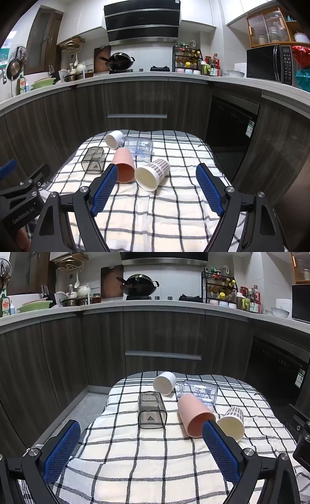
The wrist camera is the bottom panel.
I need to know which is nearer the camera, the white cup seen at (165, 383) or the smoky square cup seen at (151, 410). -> The smoky square cup sits closer.
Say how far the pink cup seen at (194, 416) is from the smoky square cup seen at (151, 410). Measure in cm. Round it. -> Just about 14 cm.
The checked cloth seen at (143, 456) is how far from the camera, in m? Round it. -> I'd say 0.27 m.
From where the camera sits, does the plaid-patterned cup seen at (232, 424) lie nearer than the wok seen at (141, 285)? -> Yep
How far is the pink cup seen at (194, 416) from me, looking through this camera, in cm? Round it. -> It's about 30 cm away.
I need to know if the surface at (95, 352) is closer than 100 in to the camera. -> Yep
